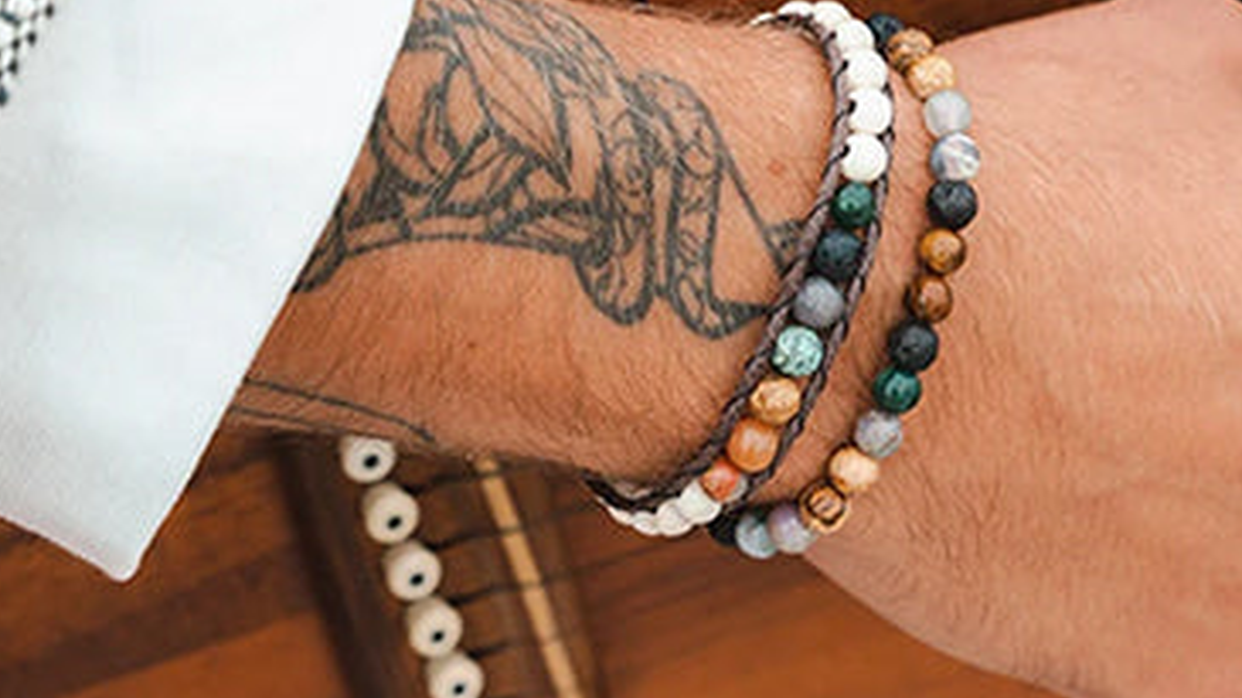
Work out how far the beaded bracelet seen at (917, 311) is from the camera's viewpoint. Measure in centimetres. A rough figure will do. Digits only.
50
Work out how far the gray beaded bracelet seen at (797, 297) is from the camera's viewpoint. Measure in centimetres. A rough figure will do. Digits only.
49
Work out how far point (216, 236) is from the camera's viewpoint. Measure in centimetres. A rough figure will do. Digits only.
45
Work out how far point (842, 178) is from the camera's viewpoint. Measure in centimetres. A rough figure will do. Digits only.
49
